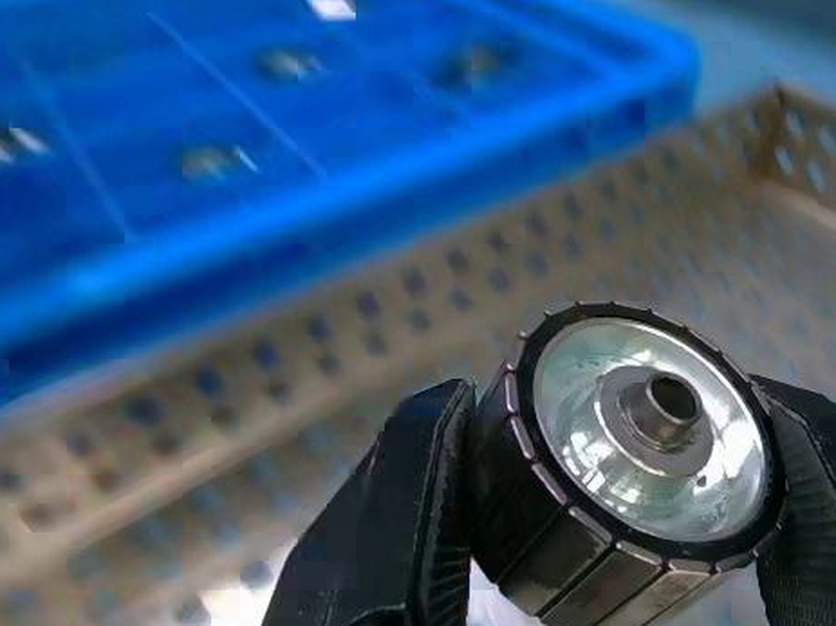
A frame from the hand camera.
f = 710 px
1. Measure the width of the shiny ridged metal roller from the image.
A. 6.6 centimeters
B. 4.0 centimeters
B.
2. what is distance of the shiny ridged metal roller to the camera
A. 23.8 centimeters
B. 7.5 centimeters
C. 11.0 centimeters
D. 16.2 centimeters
B.
